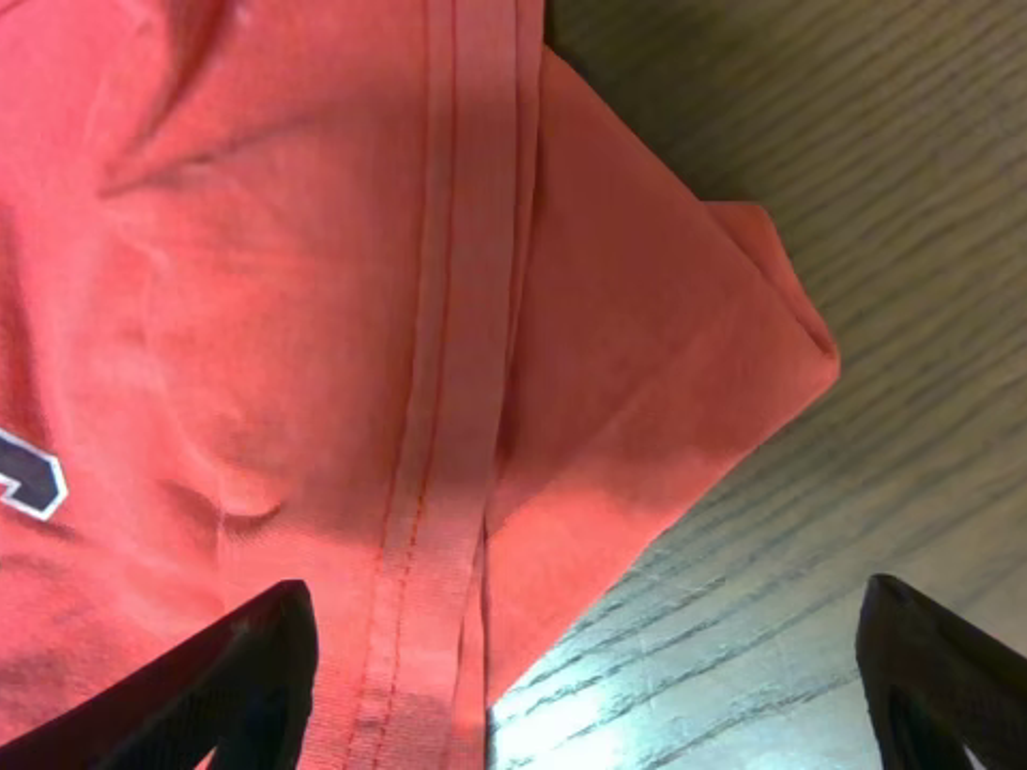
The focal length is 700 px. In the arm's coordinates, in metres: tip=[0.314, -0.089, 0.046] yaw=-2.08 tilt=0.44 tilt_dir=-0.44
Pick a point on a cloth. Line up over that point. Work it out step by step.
Cloth: at (347, 339)
Where the gripper would land: (591, 541)
Offset right in the image: about -0.054 m
Offset up in the image: about 0.044 m
Image right, in the arm's axes = (cos(yaw), sin(yaw)) = (cos(-2.08), sin(-2.08)) = (-0.487, -0.873)
Image up, in the arm's axes = (-sin(yaw), cos(yaw)) = (0.873, -0.487)
Move = offset right * image right + offset up * image up = -0.054 * (-0.487, -0.873) + 0.044 * (0.873, -0.487) = (0.065, 0.026) m
New position = tip + move = (0.314, -0.089) + (0.065, 0.026) = (0.379, -0.063) m
Length of the move = sqrt(0.065^2 + 0.026^2) = 0.070 m
Lined up before the move (within 0.02 m)? 0.070 >= 0.02, so no
